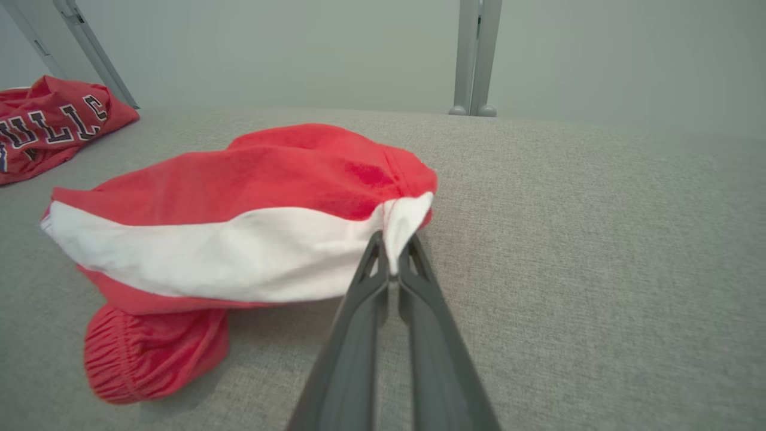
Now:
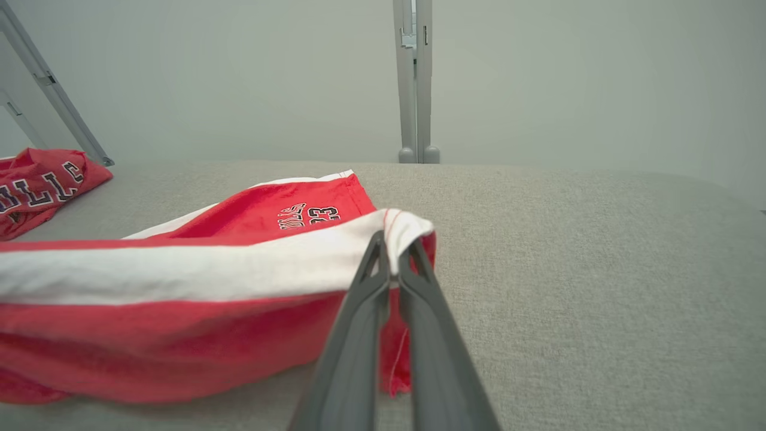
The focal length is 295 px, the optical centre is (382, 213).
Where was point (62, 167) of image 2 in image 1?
[83, 101]
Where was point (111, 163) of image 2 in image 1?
[137, 107]
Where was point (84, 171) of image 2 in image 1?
[108, 108]
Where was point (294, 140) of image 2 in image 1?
[333, 93]
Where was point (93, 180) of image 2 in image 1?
[118, 120]
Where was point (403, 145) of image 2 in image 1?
[455, 103]
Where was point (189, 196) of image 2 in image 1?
[223, 139]
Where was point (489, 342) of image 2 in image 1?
[649, 349]
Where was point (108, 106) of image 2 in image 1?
[137, 48]
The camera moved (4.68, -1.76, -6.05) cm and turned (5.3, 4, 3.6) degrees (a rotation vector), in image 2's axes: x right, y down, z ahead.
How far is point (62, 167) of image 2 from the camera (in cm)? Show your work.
Same point in image 1: (83, 101)
Lens distortion: too large to triangulate
Estimated depth: about 37.3 cm
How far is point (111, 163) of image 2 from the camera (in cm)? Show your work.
Same point in image 1: (137, 107)
Lens distortion: too large to triangulate
Estimated depth: about 83.5 cm
